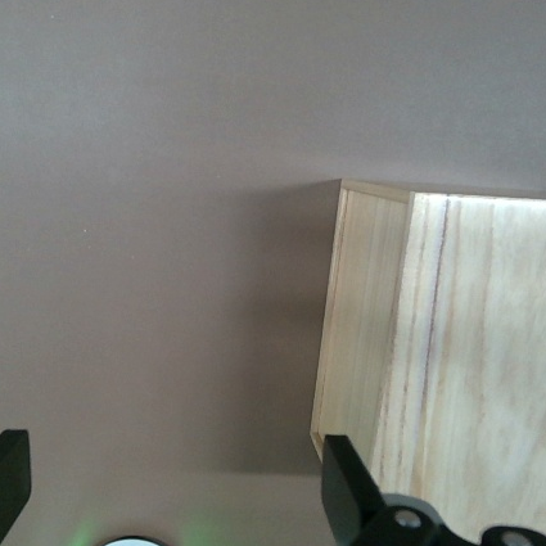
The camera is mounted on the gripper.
| the box at (474, 361) left/right of gripper | right |
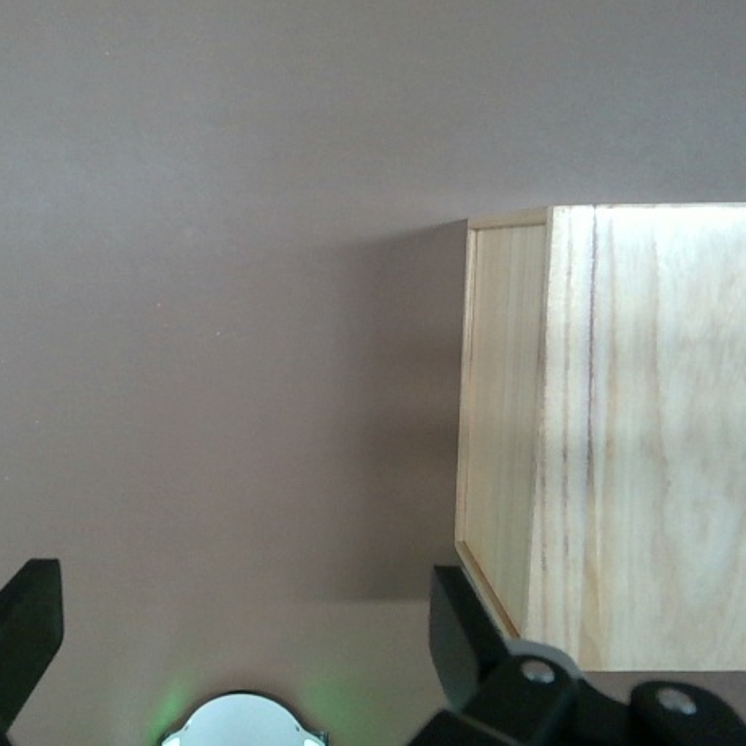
| the box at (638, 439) left/right of gripper | right |
